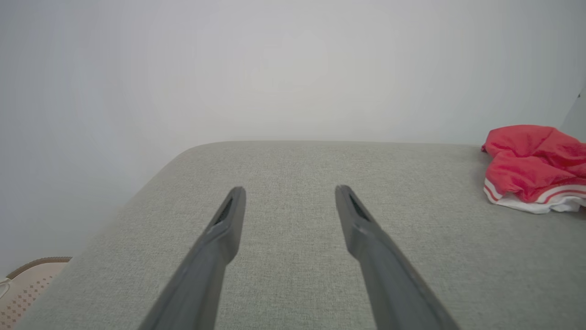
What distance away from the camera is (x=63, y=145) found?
614 millimetres

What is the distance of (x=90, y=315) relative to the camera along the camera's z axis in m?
0.20

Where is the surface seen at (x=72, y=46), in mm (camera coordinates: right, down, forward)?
(-558, -287, 548)

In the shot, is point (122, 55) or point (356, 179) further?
point (122, 55)

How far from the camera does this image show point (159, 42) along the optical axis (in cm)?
54.3

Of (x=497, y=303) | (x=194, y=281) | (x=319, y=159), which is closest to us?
(x=194, y=281)

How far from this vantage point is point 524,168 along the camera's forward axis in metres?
0.28

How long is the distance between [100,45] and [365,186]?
2.321 ft

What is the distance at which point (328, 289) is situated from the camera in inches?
8.36

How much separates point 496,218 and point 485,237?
1.67 inches

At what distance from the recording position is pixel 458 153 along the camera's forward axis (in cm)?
41.5

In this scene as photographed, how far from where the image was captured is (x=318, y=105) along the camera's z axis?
0.60 meters

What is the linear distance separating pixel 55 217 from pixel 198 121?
0.50m

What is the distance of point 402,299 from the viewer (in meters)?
0.06

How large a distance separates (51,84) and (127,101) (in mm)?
183

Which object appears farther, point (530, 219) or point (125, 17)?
point (125, 17)

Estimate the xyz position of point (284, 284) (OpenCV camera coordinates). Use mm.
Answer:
(-7, 121, 219)

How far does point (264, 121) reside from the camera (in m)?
0.63

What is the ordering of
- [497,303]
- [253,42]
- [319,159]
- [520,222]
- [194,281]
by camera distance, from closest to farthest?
[194,281], [497,303], [520,222], [319,159], [253,42]

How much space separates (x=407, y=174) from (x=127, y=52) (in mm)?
693

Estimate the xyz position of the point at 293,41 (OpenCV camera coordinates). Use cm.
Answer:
(0.4, -27.8, 53.0)

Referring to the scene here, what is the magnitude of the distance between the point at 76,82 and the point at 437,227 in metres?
0.87
